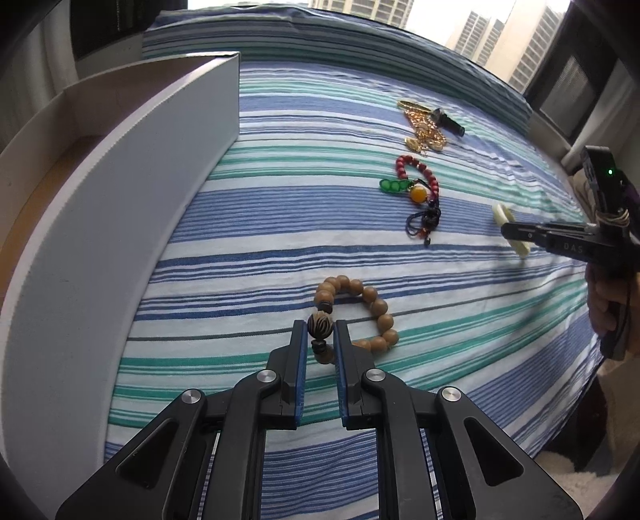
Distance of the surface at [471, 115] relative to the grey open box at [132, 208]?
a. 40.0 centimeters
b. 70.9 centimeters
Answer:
b.
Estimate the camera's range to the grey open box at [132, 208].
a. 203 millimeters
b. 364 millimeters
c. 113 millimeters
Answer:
c.
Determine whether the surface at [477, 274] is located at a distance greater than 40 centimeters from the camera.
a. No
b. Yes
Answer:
a.
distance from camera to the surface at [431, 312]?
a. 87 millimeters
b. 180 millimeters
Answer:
b.
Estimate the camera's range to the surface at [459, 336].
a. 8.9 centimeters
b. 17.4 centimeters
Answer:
b.
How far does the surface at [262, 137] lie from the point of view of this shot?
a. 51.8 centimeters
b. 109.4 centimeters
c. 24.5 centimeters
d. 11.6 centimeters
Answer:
c.
